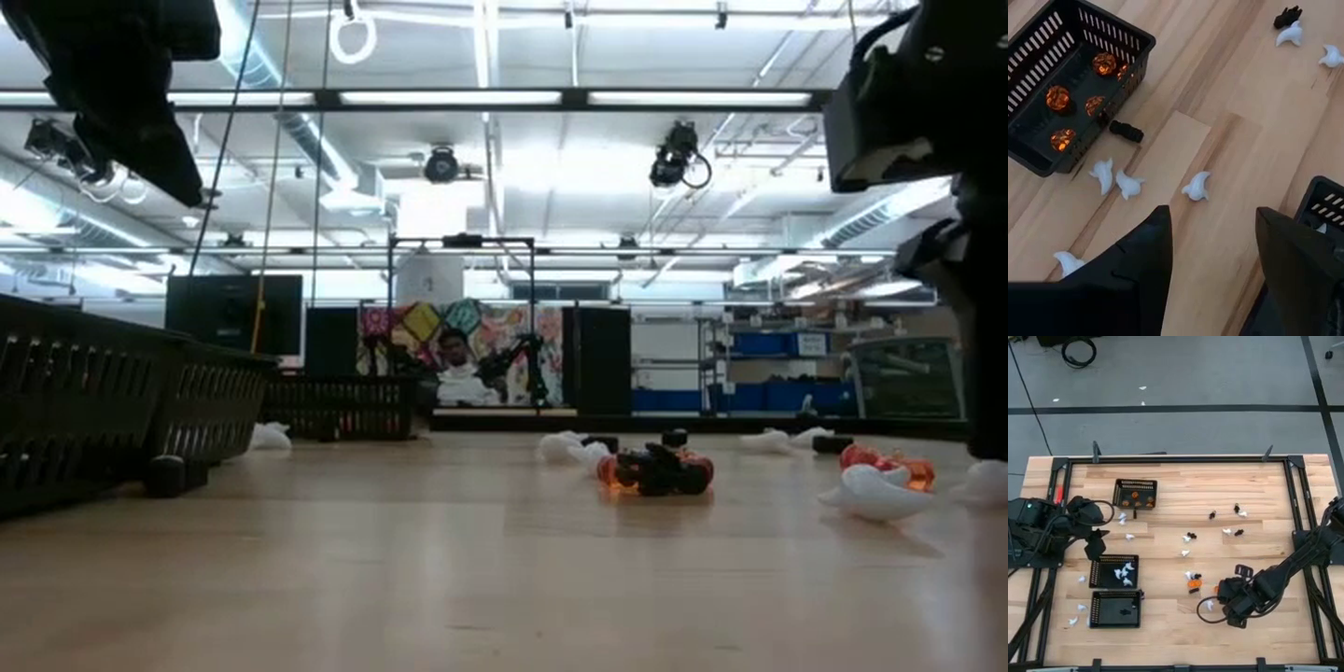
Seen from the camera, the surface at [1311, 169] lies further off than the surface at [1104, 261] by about 21.6 cm.
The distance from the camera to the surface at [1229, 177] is 28.5 cm.
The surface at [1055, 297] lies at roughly 3.5 cm from the camera.
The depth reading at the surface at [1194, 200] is 27.9 cm.
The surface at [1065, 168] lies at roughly 27.4 cm from the camera.
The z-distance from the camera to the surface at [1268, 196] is 27.7 cm.
